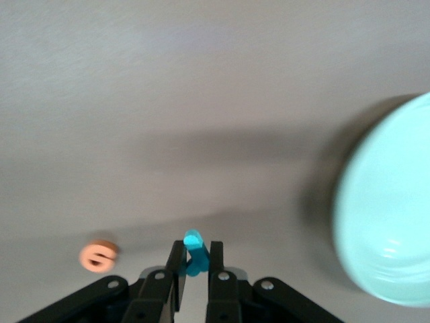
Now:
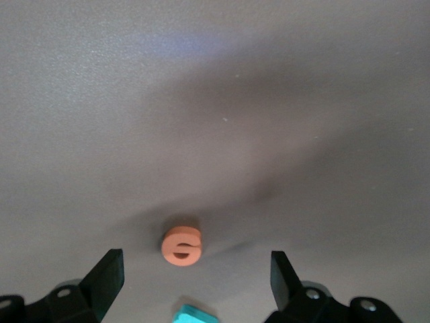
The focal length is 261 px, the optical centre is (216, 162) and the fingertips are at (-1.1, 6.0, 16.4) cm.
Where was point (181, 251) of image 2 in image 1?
[95, 259]
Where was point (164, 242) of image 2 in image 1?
[83, 249]
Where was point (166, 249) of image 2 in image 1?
[83, 255]
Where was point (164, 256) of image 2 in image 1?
[81, 261]
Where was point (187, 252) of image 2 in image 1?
[100, 261]
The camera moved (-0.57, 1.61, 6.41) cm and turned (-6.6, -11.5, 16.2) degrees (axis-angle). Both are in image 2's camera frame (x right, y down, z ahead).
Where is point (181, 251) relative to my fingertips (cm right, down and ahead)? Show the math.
Match in image 1: (95, 259)
Lens distortion: small
Without the rotation = (95, 259) rotated by (6.6, 11.5, -16.2) degrees = (181, 242)
Parallax in y = 242 - 251 = -9 px, too small to triangulate
Depth ≈ 16.4 cm
Right of the camera = (x - centre x) × depth / focal length = (181 - 216) × 16.4 / 261 = -2.2 cm
Down from the camera = (y - centre y) × depth / focal length = (251 - 162) × 16.4 / 261 = 5.6 cm
From the fingertips = (right, down, depth) - fingertips = (-2.2, 5.6, 16.4) - (-1.1, 6.0, 16.4) = (-1.1, -0.4, 0.0) cm
Between the fingers? yes
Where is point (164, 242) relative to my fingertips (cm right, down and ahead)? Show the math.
Match in image 1: (83, 249)
Lens distortion: small
Without the rotation = (83, 249) rotated by (6.6, 11.5, -16.2) degrees = (168, 235)
Parallax in y = 235 - 242 = -7 px, too small to triangulate
Depth ≈ 16.3 cm
Right of the camera = (x - centre x) × depth / focal length = (164 - 216) × 16.3 / 261 = -3.2 cm
Down from the camera = (y - centre y) × depth / focal length = (242 - 162) × 16.3 / 261 = 5.0 cm
From the fingertips = (right, down, depth) - fingertips = (-3.2, 5.0, 16.3) - (-1.1, 6.0, 16.4) = (-2.1, -1.0, -0.1) cm
Between the fingers? maybe
